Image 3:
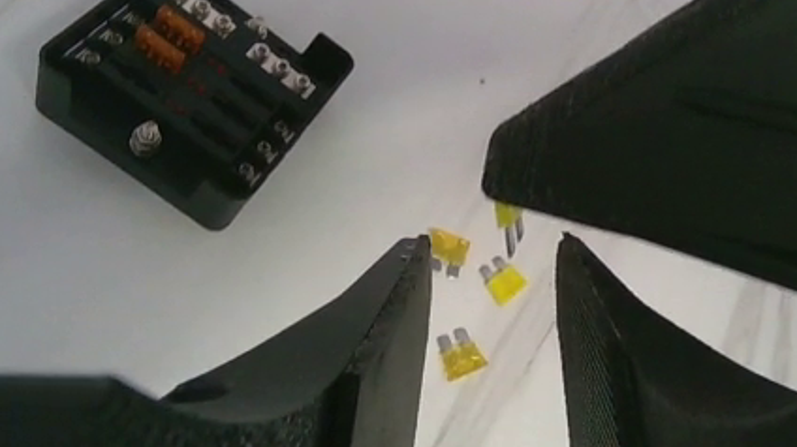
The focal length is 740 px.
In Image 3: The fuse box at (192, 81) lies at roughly 0.28 m from the camera.
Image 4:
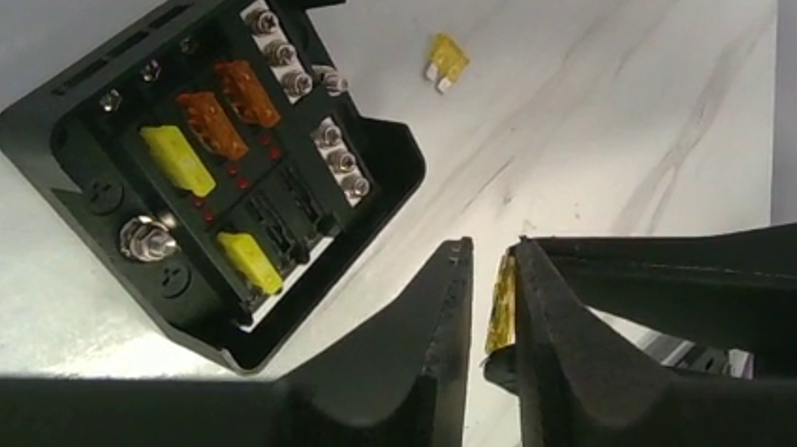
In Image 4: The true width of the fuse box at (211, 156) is 0.09 m.
